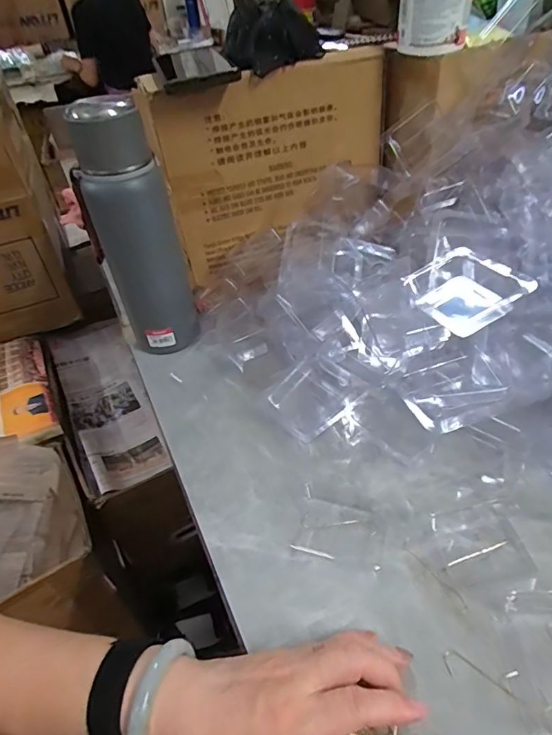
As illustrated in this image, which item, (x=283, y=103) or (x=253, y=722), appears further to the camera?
(x=283, y=103)

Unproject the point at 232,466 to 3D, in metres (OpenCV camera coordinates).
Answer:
(-0.042, 0.096, 0.444)

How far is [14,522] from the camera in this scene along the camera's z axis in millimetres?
930

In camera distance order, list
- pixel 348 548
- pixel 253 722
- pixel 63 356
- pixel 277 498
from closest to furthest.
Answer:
1. pixel 253 722
2. pixel 348 548
3. pixel 277 498
4. pixel 63 356

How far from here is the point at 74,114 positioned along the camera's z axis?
1.355 feet

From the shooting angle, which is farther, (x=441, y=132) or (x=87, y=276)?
(x=87, y=276)

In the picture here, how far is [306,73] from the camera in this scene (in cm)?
51.4

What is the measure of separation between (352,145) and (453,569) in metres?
0.507

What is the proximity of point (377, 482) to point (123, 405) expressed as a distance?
77.4 centimetres

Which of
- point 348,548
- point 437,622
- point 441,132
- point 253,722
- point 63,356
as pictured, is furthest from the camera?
point 63,356

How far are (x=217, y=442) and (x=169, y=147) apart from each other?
1.104 ft

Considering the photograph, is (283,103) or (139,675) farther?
(283,103)

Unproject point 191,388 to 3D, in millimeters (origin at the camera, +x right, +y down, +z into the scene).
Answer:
(-97, 24, 529)

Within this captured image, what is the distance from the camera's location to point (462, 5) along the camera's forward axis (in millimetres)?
464

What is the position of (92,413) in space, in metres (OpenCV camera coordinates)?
(-0.413, 0.103, 1.035)

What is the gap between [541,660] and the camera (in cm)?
30.3

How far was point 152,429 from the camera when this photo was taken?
97.9 centimetres

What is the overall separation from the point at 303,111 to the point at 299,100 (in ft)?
0.046

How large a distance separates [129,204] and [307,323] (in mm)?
224

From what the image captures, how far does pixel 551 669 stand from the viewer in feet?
0.980

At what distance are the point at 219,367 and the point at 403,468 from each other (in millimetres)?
248

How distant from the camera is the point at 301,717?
0.826ft

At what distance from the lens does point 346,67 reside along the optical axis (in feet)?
1.708
